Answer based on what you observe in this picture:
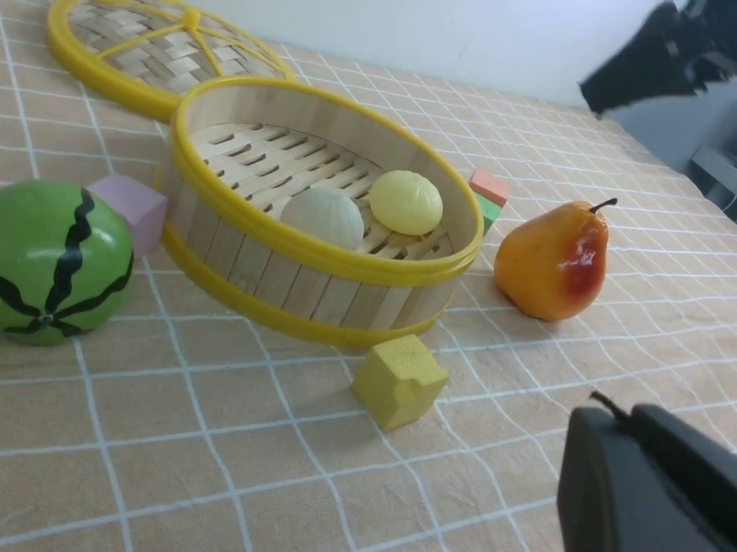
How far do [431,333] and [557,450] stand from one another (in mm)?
109

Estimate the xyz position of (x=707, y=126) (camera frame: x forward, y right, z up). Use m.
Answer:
(1.344, 0.642, 0.285)

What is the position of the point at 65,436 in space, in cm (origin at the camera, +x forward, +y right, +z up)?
(29.6, -13.1, -6.9)

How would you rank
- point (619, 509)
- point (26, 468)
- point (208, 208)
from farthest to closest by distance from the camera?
point (208, 208), point (26, 468), point (619, 509)

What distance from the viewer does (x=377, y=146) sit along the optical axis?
57.1 cm

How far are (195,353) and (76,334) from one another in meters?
0.066

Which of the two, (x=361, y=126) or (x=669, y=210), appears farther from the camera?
(x=669, y=210)

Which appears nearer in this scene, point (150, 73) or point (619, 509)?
point (619, 509)

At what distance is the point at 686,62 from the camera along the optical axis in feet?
1.332

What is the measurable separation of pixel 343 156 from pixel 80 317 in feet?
1.014

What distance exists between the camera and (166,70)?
563mm

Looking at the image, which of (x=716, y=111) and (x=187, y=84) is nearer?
(x=187, y=84)

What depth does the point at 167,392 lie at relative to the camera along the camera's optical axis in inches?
13.31

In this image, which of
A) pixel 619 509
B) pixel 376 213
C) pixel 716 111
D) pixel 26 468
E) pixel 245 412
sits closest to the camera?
pixel 619 509

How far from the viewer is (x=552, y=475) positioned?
1.331 ft

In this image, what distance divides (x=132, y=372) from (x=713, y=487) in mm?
295

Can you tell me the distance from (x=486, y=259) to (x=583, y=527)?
1.615 ft

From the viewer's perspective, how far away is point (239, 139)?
520mm

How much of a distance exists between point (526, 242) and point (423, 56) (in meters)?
0.475

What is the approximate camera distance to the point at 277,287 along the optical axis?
39.5cm

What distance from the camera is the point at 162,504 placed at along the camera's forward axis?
0.290 metres

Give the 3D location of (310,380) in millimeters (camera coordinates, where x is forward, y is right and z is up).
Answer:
(387, -33, -59)

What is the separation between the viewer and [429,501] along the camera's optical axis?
0.353m
